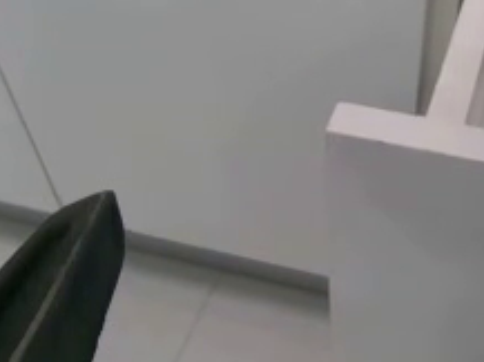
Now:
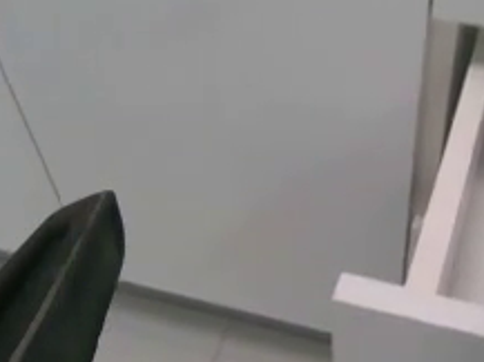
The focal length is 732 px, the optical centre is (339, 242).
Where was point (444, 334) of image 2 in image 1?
[472, 172]
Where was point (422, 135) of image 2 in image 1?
[433, 18]
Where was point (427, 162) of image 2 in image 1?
[438, 53]
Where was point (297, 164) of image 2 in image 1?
[289, 64]
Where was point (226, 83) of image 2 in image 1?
out of view
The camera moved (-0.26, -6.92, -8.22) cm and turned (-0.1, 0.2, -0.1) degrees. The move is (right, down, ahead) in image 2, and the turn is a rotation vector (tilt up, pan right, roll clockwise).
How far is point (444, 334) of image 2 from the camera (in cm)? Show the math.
In image 1: (472, 172)
Lens distortion: small
Without the rotation = (472, 172) rotated by (0.1, -0.2, 0.1) degrees = (470, 171)
Parallax in y = 171 - 334 = -163 px
Pixels from centre = 171 - 242 = -71 px
Depth = (focal length * move down - pixels from centre * move ahead) / parallax = (732 * (-6.92) - (-71) * (-8.22)) / (-163) = (-5065.44 - 583.62) / (-163) = -5649.06 / (-163) = 34.7 cm
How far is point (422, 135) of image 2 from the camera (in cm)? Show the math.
In image 1: (433, 18)
Lens distortion: small
Without the rotation = (433, 18) rotated by (0.1, -0.2, 0.1) degrees = (431, 17)
Parallax in y = 17 - 135 = -118 px
Pixels from centre = 17 - 242 = -225 px
Depth = (focal length * move down - pixels from centre * move ahead) / parallax = (732 * (-6.92) - (-225) * (-8.22)) / (-118) = (-5065.44 - 1849.5) / (-118) = -6914.94 / (-118) = 58.6 cm
